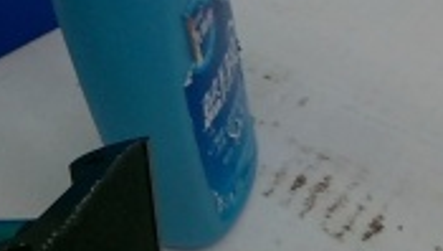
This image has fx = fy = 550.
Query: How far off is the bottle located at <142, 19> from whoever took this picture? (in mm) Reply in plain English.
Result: The range from the camera to the bottle located at <142, 19> is 175 millimeters.
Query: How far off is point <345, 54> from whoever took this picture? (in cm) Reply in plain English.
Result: Measured from the camera, point <345, 54> is 34.3 centimeters away.
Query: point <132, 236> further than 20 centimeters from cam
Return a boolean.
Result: false
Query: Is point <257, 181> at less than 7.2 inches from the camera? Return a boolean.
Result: false
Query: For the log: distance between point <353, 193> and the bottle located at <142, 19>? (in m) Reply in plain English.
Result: The estimated distance from the bottle located at <142, 19> to point <353, 193> is 0.141 meters.
